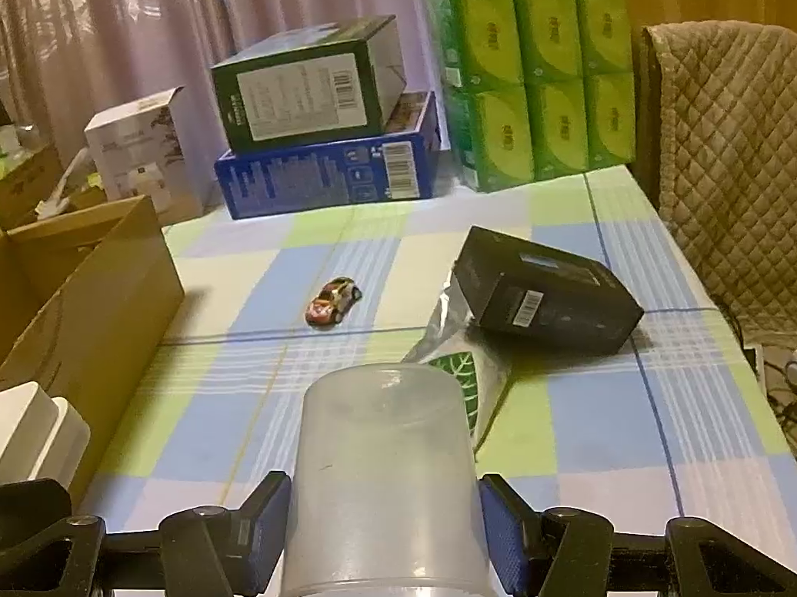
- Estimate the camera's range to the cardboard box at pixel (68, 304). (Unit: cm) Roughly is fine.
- I'd estimate 40 centimeters.
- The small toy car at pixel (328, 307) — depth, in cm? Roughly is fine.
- That's 52 centimeters.
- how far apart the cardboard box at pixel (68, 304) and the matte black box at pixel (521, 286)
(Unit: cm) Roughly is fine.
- roughly 34 centimeters
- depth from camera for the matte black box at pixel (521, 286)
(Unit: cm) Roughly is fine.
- The depth is 38 centimeters.
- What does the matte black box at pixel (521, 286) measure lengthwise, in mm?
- Roughly 149 millimeters.
